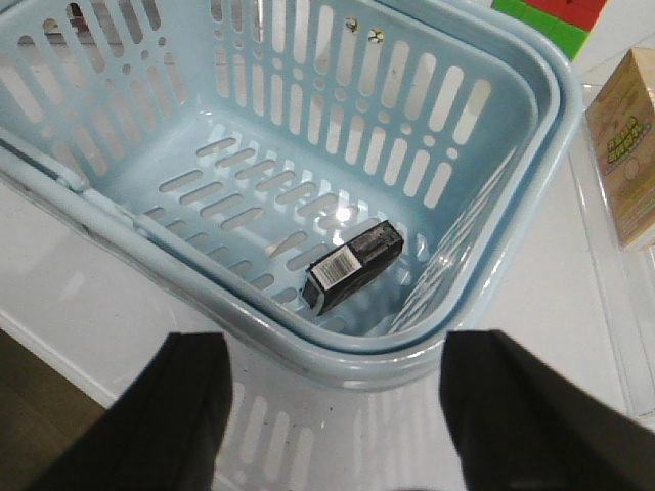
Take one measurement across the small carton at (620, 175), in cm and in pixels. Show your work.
Real size ≈ 16.0 cm
Edges: (620, 62), (620, 242)
Apparent size = 242 - 62 = 180 px
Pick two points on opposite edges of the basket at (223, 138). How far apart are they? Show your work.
Real size ≈ 21.9 cm
Edges: (36, 193), (540, 193)
Apparent size = 540 - 36 = 504 px
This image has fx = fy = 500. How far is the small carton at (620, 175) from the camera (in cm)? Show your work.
Depth = focal length · real size / apparent size = 500 · 16.0 / 180 = 44.4 cm
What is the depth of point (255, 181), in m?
0.44
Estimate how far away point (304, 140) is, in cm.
43.8
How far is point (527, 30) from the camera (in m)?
0.28
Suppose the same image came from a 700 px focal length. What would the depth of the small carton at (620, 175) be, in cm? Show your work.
Depth = focal length · real size / apparent size = 700 · 16.0 / 180 = 62.2 cm
